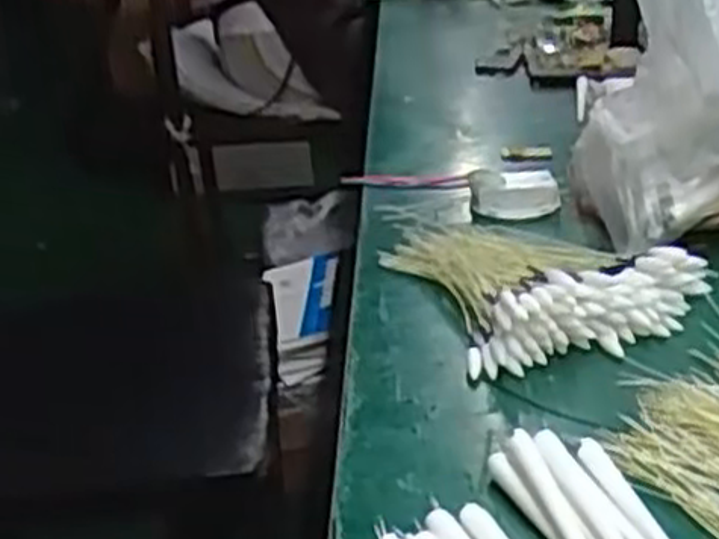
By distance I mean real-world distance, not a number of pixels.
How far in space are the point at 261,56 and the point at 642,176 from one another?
1491 mm

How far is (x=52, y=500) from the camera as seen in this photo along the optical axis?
59.37 inches

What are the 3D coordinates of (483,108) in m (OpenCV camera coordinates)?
(0.128, -0.163, 1.144)

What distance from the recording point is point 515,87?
113.4cm

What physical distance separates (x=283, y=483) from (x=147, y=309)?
0.355m

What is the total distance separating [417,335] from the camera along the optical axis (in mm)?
629

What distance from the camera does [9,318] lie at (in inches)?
58.06

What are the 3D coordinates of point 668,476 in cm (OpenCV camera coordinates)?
(13.6, 9.2, 47.4)

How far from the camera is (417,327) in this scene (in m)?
0.637

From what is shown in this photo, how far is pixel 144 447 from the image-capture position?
4.668 ft

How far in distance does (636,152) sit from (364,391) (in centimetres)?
26.5

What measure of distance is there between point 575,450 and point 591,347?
10.7 cm

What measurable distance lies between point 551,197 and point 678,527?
377 mm

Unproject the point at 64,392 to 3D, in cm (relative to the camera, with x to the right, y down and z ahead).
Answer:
(-34.6, 15.5, 145.8)

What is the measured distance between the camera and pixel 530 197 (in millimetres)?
782

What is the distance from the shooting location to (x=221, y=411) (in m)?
1.341

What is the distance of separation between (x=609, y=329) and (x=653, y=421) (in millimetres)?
98

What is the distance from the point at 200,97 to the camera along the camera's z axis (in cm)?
217.1
